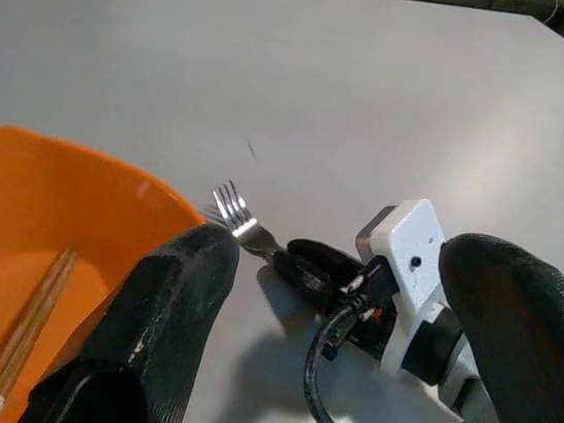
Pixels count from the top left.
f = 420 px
Need depth of the chopsticks near 24,316 from the camera. In inches, please.
Answer:
The depth of the chopsticks near 24,316 is 9.4 in.
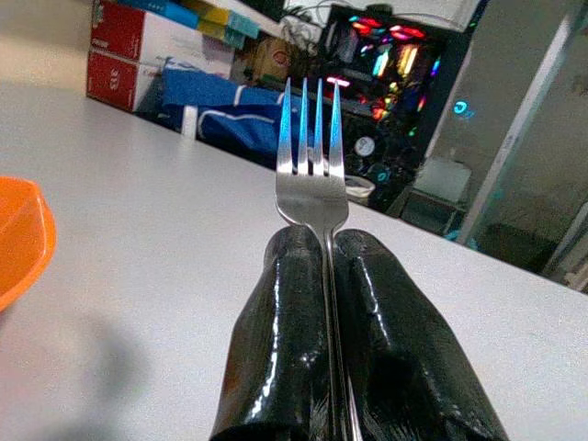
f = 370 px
Need depth of the surface at 189,94 from the camera. In inches, please.
Answer:
The depth of the surface at 189,94 is 27.7 in.
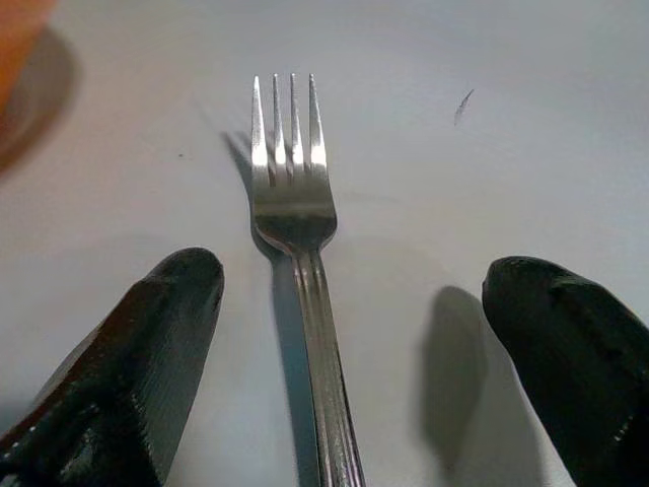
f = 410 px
Need depth of the surface at 554,348 from the camera. In inches, please.
Answer:
The depth of the surface at 554,348 is 2.9 in.
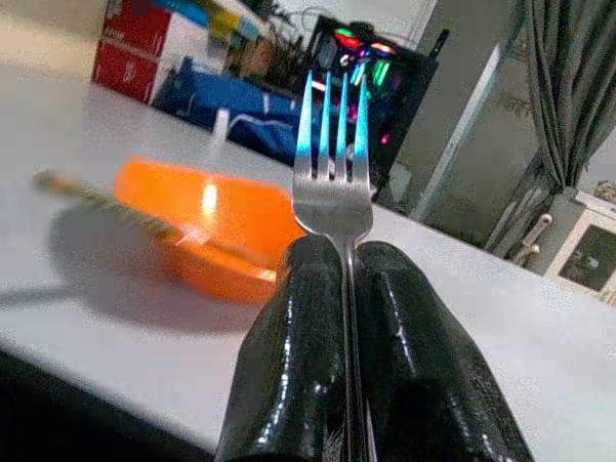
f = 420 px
Need depth of the metal fork near 334,186 from the camera. In inches, please.
Answer:
The depth of the metal fork near 334,186 is 5.0 in.
